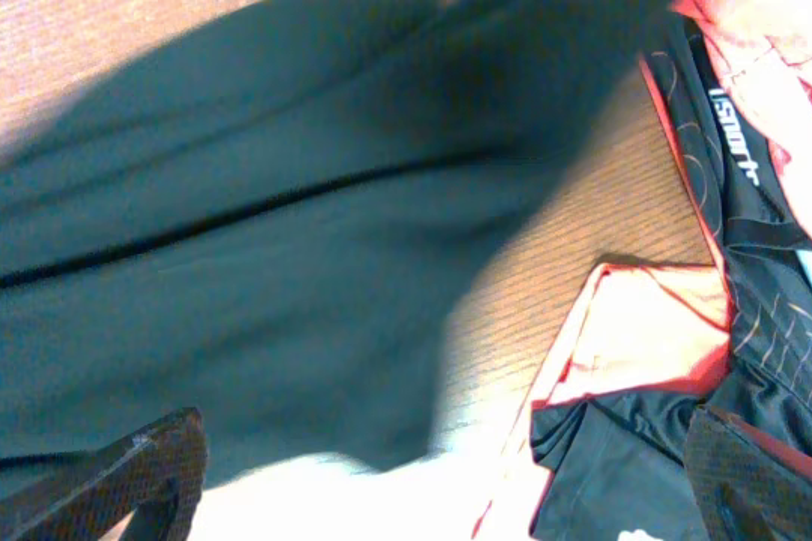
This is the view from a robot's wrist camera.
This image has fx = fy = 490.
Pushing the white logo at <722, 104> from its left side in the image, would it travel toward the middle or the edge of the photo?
The edge.
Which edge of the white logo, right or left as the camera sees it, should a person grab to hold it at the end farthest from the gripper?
Right.
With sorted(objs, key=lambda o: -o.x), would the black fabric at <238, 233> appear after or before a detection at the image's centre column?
After.
